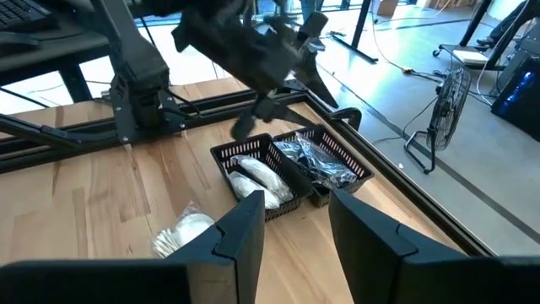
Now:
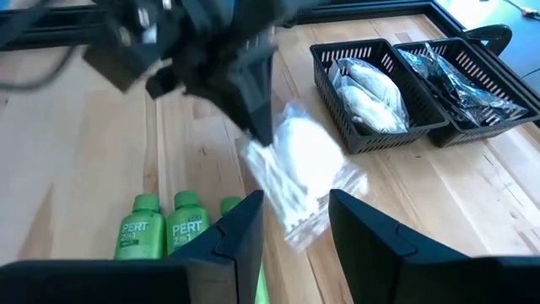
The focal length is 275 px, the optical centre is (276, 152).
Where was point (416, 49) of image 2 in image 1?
[292, 136]
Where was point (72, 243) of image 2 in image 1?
out of view
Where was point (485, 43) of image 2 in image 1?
[346, 121]
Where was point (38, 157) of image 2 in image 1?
out of view
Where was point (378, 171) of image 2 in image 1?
[273, 236]
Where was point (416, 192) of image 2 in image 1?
[302, 246]
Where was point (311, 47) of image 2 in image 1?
[211, 149]
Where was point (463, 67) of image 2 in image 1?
[328, 145]
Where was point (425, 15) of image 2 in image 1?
[305, 102]
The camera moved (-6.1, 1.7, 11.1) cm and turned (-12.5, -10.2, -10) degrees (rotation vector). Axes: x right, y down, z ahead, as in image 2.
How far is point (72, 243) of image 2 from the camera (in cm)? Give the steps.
Match in image 1: out of view, so can't triangulate
Estimated depth: about 24.8 cm
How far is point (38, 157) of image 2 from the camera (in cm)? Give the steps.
Match in image 1: out of view, so can't triangulate
Estimated depth: about 29.5 cm
